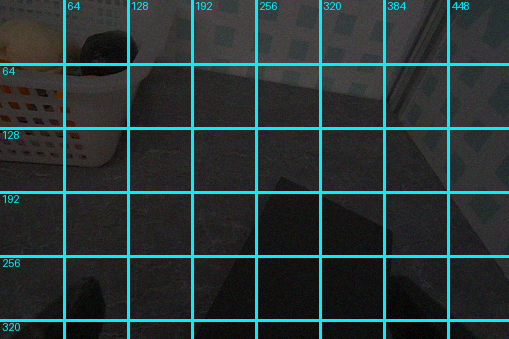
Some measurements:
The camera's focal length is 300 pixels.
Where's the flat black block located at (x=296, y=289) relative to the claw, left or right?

My answer: right.

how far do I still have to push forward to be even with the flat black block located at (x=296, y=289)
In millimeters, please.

The flat black block located at (x=296, y=289): 66 millimeters.

